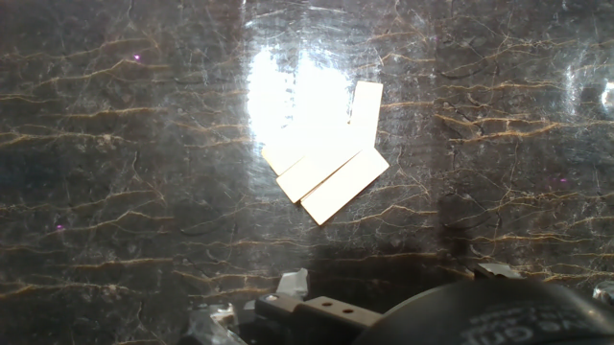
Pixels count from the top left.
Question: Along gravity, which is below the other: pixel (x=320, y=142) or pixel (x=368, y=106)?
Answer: Pixel (x=368, y=106)

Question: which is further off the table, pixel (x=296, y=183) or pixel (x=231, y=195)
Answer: Pixel (x=296, y=183)

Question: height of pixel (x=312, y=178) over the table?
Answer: 72 mm

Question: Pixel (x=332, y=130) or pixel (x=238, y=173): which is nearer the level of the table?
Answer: Pixel (x=238, y=173)

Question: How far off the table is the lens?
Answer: 423 mm

